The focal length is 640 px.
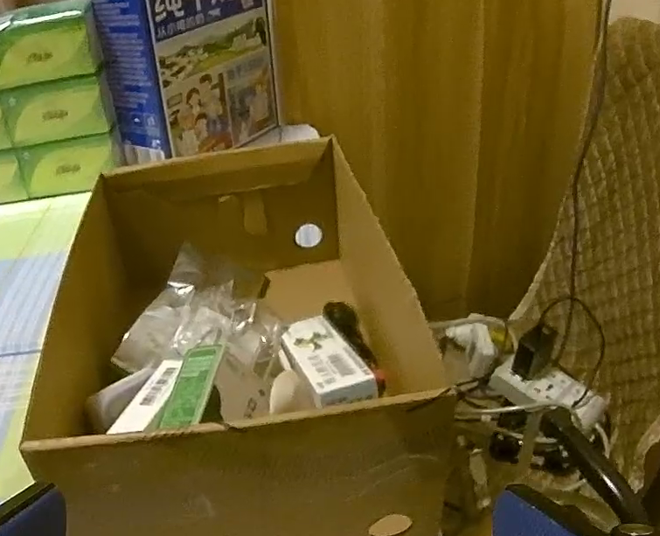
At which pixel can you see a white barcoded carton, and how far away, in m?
[151,397], 0.390 m

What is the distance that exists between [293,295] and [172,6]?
0.388m

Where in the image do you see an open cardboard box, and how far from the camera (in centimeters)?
[247,497], 31.7 centimeters

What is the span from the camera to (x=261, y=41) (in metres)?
0.875

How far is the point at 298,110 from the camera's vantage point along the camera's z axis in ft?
3.098

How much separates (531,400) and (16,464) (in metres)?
0.628

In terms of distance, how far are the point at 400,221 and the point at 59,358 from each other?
76.9cm

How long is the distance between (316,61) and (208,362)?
24.81 inches

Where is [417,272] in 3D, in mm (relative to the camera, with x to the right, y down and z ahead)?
(152, 7, 1135)

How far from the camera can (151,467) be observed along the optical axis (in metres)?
0.296

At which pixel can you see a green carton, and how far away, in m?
(195, 384), 0.383 m

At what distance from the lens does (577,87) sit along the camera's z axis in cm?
99.4

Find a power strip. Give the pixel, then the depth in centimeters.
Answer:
(545,384), 84.0 centimeters

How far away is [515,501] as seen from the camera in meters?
0.112

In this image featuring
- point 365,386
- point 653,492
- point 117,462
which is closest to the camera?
point 117,462

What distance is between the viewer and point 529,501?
108 millimetres

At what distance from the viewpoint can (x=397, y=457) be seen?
0.318 m

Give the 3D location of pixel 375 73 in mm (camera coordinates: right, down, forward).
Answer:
(69, -285, 933)

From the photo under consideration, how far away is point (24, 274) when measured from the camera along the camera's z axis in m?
0.667

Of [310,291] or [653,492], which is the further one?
[653,492]

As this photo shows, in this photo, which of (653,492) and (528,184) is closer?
(653,492)
